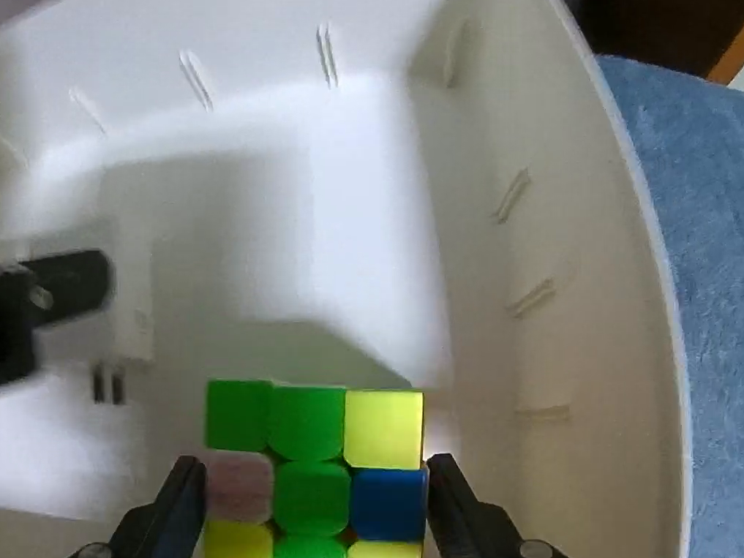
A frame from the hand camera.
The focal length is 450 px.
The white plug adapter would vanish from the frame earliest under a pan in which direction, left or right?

Right.

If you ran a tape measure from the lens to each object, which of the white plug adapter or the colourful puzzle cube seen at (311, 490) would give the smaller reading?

The colourful puzzle cube.

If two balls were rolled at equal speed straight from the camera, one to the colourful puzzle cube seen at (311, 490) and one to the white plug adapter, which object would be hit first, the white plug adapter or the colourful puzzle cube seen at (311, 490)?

The colourful puzzle cube.

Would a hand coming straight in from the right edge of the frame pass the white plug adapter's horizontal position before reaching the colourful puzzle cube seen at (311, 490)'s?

No.

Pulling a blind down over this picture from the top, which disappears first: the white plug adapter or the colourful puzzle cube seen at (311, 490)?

The white plug adapter.

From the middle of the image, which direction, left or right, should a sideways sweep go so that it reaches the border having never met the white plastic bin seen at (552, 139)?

Left.

